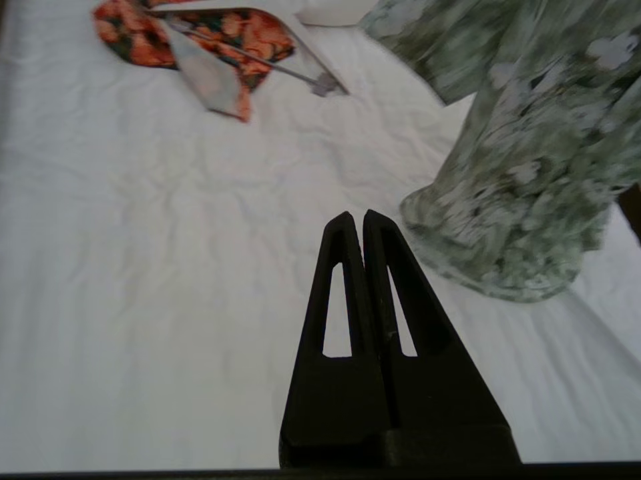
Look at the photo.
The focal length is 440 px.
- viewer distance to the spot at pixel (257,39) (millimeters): 922
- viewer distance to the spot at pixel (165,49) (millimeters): 862
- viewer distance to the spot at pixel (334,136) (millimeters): 850
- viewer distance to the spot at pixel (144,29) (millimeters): 847
